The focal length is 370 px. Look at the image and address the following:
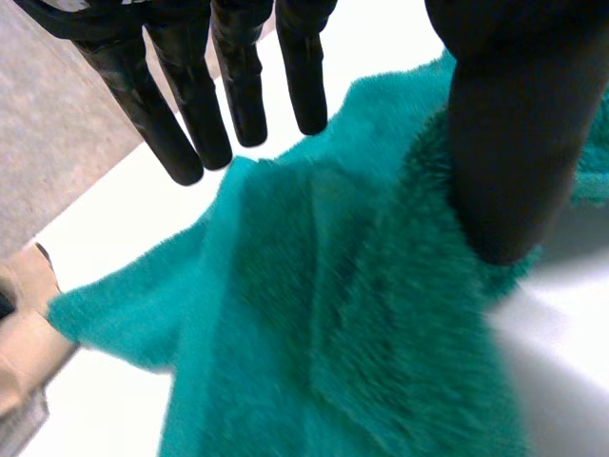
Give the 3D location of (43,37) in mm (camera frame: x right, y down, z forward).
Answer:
(-349, -259, 494)

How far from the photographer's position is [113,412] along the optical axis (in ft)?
0.659

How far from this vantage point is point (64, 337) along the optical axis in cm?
25.8

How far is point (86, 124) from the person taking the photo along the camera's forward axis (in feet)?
1.843

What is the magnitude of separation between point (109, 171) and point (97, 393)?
46.5 cm

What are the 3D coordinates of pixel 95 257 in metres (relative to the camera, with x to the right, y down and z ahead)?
(-0.219, 0.027, 0.388)

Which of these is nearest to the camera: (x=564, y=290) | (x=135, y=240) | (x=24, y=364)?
(x=564, y=290)

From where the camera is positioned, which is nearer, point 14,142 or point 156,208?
point 156,208

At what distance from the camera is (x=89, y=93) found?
551 millimetres

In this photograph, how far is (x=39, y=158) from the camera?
21.42 inches

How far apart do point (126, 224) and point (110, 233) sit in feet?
0.074

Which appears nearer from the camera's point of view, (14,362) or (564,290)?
(564,290)

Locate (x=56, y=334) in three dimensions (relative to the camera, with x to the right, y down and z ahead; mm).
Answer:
(-174, 72, 259)

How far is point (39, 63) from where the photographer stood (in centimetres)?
50.1

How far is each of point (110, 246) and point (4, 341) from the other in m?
0.145

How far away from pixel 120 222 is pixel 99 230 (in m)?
0.036

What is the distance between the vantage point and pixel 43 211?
22.25 inches

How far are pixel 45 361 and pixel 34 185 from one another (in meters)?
0.407

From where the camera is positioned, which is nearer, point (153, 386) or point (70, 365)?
point (153, 386)

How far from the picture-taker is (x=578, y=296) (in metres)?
0.143

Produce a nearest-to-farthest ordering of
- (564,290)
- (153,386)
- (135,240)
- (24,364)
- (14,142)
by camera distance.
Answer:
(564,290)
(153,386)
(24,364)
(135,240)
(14,142)

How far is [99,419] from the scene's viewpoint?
0.204 metres

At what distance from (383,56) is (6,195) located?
55.1 cm
